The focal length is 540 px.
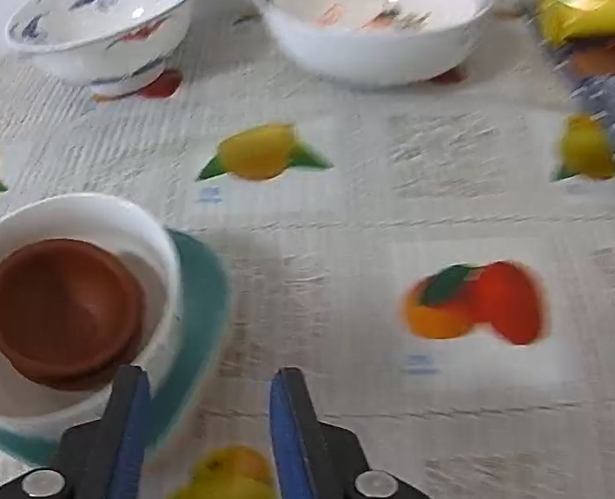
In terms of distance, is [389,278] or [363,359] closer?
[363,359]

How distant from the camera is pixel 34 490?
2.71 inches

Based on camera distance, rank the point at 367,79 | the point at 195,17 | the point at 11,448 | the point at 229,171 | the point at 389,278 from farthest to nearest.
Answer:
1. the point at 195,17
2. the point at 367,79
3. the point at 229,171
4. the point at 389,278
5. the point at 11,448

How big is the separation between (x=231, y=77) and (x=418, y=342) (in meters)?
0.284

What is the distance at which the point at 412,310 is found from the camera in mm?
284

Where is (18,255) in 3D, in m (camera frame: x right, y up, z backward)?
(-0.132, -0.003, -0.221)

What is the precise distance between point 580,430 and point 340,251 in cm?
16.8

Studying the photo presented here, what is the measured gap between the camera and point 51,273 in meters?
0.231

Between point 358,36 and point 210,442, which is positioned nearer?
point 210,442

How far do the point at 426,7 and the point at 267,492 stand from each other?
1.387ft

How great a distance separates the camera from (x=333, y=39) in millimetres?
352

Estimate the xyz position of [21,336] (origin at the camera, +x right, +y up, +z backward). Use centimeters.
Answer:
(-12.3, -3.9, -20.7)

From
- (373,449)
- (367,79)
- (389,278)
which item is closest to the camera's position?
(373,449)

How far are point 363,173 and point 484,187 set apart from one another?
81 mm

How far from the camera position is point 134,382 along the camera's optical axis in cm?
11.0

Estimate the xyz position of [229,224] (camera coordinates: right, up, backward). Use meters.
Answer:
(-0.048, 0.016, -0.329)

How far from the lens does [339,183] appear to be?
1.133 ft

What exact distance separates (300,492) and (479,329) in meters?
0.212

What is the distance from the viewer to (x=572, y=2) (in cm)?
39.6

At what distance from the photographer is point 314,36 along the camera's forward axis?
0.357 metres

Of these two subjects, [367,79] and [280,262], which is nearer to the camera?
[280,262]

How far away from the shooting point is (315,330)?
27.9 centimetres

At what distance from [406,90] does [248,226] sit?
17.7cm
